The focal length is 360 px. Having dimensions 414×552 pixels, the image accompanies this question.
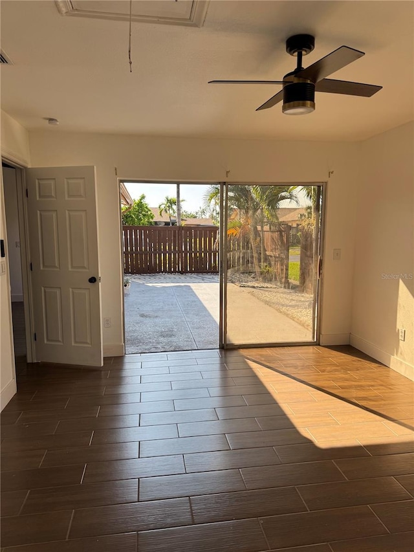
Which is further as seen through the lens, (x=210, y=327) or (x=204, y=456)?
(x=210, y=327)

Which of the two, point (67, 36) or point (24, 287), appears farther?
point (24, 287)

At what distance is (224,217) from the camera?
422 cm

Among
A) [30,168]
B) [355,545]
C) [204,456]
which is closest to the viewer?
[355,545]

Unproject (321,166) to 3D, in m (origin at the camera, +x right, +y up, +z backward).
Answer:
(1.35, 1.29, -4.24)

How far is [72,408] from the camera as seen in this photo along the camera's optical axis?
292 centimetres

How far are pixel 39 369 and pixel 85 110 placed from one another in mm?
2582

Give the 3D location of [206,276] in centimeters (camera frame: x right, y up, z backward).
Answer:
(-1, 0, -1048)

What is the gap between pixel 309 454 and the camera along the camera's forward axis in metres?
2.35

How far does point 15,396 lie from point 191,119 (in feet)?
9.56

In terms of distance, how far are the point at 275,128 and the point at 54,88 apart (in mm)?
2073

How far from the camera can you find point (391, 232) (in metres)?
3.75

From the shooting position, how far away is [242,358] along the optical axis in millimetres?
4043

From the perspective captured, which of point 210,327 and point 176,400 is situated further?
point 210,327

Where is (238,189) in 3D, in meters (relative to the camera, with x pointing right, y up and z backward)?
(0.37, 1.02, -4.21)

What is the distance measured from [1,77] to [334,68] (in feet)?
6.89

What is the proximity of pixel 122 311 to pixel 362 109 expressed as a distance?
3.10m

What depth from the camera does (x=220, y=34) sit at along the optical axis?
183cm

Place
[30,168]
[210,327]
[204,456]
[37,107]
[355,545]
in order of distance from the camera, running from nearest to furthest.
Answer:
[355,545]
[204,456]
[37,107]
[30,168]
[210,327]

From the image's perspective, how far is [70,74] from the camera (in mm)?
2326

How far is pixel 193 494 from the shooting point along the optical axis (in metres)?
1.99

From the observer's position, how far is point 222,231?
4.25 metres

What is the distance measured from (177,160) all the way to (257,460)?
3.07 m
